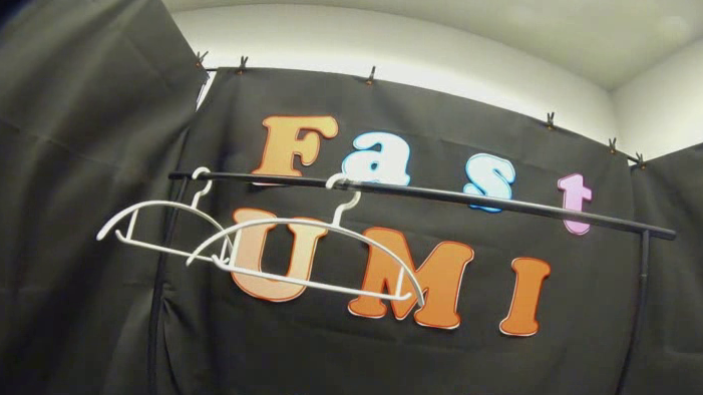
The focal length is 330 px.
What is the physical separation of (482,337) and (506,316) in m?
0.11

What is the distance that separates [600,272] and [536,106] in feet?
4.28

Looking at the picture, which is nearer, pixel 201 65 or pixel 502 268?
pixel 502 268

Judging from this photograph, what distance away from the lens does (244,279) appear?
0.98m

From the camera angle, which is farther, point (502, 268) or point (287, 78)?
point (287, 78)

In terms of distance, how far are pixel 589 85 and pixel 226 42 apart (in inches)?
99.52

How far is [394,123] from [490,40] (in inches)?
57.77

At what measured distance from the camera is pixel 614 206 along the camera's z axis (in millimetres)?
891

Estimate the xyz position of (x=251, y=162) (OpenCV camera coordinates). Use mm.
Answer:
(-343, -143, 1063)

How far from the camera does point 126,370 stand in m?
0.71

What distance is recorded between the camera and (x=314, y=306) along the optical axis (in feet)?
3.04

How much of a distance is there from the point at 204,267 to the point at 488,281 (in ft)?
3.19

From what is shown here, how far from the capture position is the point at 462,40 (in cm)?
184.2

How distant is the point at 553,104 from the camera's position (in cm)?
170.9

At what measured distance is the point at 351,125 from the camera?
3.602 ft

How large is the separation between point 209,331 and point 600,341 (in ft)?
4.55

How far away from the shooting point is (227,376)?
0.89m

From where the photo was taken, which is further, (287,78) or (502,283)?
(287,78)

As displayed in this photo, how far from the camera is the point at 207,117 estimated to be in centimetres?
114.8

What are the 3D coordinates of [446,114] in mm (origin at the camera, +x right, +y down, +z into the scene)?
(338, -358, 1117)

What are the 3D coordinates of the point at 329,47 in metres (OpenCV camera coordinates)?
(-0.159, -1.052, 1.773)
